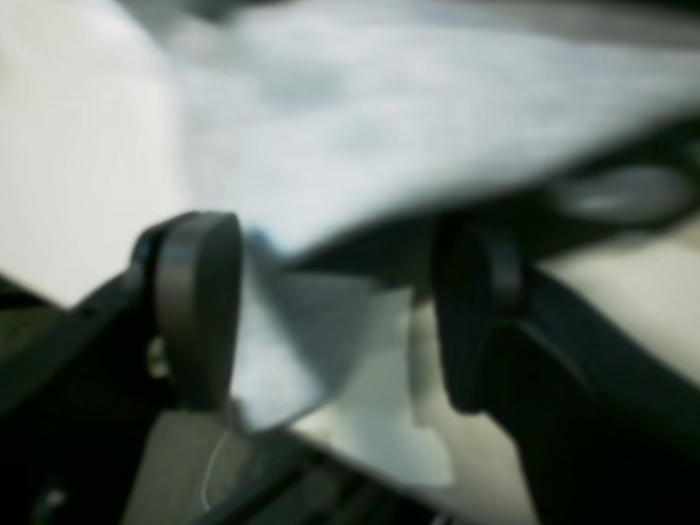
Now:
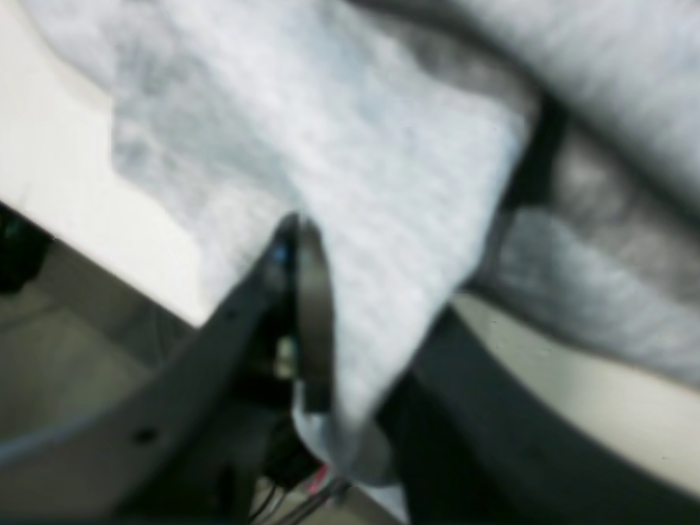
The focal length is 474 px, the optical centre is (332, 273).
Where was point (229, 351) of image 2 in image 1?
on the gripper
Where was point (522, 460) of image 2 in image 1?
on the gripper
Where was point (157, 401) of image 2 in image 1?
on the gripper
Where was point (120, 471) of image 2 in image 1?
on the gripper
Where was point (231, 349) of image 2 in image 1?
on the gripper
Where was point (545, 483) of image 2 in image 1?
on the gripper
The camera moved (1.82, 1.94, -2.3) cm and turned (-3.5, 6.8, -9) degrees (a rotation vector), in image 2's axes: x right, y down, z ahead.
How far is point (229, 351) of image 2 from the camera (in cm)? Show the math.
In image 1: it moves with the camera, so can't triangulate
Depth: about 7.4 cm
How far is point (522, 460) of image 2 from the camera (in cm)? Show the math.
In image 1: it moves with the camera, so can't triangulate
Depth: about 5.4 cm
